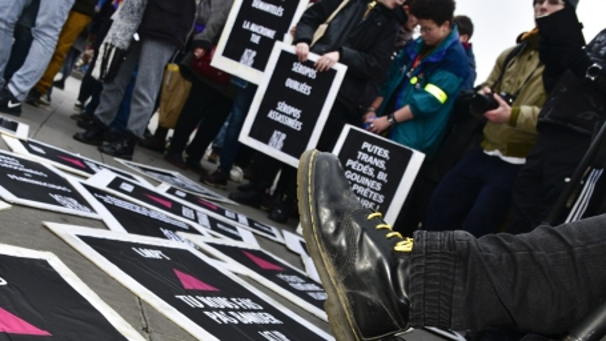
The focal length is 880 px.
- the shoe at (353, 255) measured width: 0.12 m
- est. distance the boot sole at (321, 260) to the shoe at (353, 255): 0.05 m
